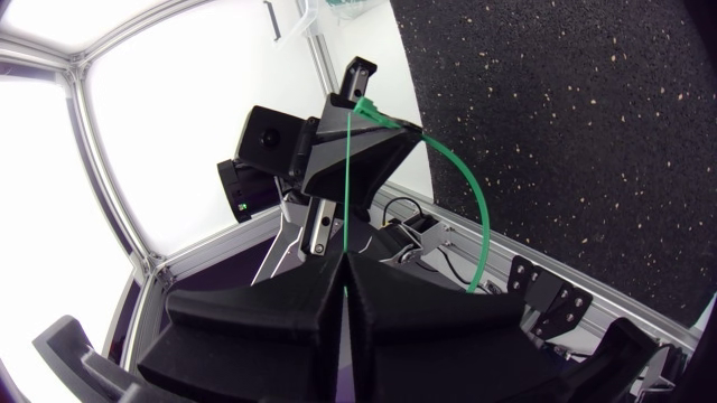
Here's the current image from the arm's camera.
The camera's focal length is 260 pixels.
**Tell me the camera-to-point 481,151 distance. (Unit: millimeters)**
355

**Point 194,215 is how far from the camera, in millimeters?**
670

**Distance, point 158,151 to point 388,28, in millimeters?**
668

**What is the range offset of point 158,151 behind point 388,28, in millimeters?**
153

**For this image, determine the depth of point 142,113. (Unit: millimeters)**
522

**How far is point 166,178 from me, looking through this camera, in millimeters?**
605

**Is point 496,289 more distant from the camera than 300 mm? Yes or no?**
Yes.

